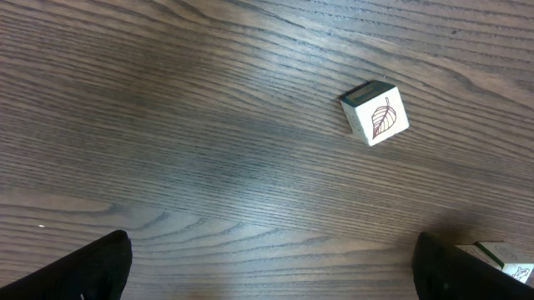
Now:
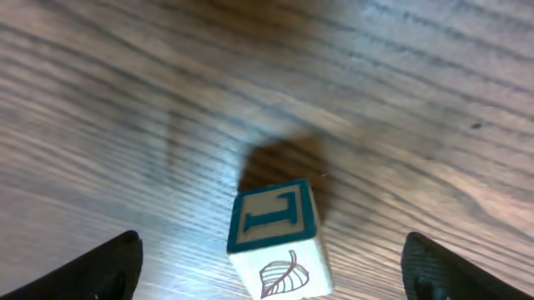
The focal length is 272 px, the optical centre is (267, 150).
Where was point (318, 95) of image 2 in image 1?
[375, 30]
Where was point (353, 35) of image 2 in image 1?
out of view
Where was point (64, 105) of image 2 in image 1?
[250, 60]
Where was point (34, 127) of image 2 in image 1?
[231, 77]
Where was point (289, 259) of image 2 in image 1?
[385, 104]
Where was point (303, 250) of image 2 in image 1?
[391, 97]
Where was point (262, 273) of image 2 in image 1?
[372, 118]
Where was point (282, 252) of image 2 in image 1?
[382, 100]
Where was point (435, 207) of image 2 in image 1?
[447, 87]
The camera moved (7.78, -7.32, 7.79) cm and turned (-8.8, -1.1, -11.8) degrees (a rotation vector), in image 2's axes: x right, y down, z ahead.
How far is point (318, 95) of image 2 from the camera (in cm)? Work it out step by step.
In image 1: (375, 30)
Lens distortion: small
Without the rotation = (375, 30) rotated by (8.8, 1.1, 11.8) degrees = (419, 3)
Parallax in x = 419 - 318 = 101 px
Pixels from centre = 419 - 267 = 152 px
Depth = (focal length × move right - pixels from centre × move ahead) / parallax = (272 × 7.78 - 152 × 7.79) / 101 = (2116.16 - 1184.08) / 101 = 932.08 / 101 = 9.2 cm
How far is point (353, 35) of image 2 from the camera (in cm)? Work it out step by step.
In image 1: out of view, so can't triangulate
Estimated depth ≈ 8.1 cm
